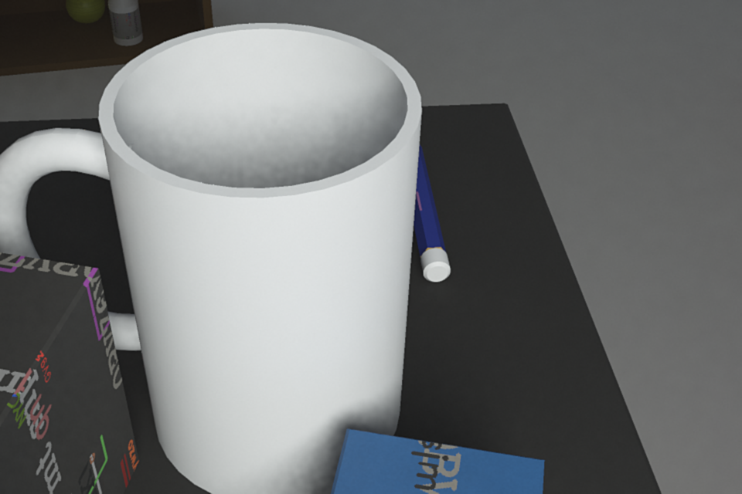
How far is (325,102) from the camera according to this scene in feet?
0.807

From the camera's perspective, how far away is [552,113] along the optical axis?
1.954m

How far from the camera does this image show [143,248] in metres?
0.207

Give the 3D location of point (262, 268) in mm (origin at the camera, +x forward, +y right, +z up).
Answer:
(198, -22, -4)

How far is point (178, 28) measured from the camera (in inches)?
84.07

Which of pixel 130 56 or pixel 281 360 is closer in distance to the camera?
pixel 281 360

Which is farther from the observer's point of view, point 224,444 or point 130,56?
point 130,56

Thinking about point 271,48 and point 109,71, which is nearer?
point 271,48

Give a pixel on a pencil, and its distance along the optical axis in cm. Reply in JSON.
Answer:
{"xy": [428, 228], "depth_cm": 32.5}

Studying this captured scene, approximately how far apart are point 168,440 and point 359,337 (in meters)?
0.066

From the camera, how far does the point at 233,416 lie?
229mm

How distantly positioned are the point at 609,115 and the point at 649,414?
2.531 ft

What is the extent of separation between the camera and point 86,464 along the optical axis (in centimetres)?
22.5

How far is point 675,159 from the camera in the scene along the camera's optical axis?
184.5cm

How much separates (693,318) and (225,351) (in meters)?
1.415

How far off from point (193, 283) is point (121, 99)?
0.046m

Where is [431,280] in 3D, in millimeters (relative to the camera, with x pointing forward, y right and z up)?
(316, 20, -11)

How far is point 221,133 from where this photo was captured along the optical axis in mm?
251
